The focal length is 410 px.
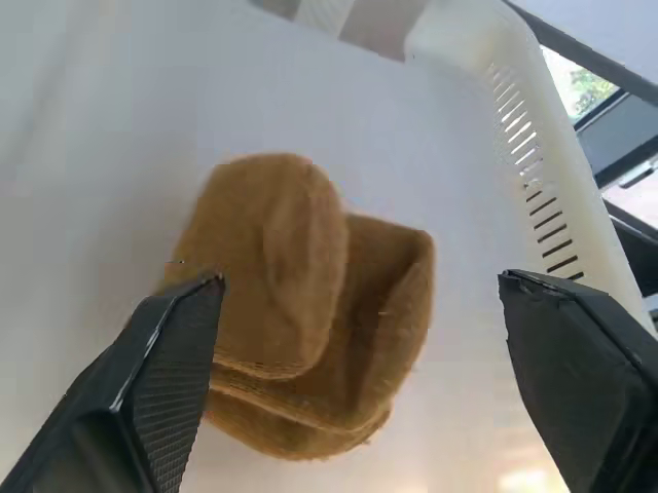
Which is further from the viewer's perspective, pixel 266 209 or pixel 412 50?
pixel 412 50

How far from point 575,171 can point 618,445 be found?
0.21 metres

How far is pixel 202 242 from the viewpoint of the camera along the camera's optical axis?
0.457ft

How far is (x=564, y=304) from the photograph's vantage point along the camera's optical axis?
0.07 meters

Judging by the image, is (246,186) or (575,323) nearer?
(575,323)

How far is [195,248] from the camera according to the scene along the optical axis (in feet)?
0.46

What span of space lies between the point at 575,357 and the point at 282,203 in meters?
0.10

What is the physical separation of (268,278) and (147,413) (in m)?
0.07

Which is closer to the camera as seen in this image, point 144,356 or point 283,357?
point 144,356

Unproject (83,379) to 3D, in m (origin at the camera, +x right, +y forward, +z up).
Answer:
(-0.038, 0.063, -0.021)

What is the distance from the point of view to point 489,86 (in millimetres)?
286

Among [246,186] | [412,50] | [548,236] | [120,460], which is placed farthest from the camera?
[412,50]

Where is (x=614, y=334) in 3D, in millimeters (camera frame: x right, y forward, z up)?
(47, 65, -14)

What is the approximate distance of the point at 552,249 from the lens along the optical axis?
0.23 meters

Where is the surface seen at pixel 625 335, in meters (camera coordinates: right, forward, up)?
(0.048, 0.064, -0.014)

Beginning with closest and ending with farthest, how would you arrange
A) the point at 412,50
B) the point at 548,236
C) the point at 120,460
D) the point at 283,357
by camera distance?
the point at 120,460 < the point at 283,357 < the point at 548,236 < the point at 412,50

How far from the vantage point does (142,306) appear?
7.5cm

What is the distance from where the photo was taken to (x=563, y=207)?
0.23m

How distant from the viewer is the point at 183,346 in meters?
0.07

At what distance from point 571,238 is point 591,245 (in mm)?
12

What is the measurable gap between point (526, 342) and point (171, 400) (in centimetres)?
7.3

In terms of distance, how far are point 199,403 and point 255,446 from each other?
54mm

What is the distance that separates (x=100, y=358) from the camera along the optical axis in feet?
0.22
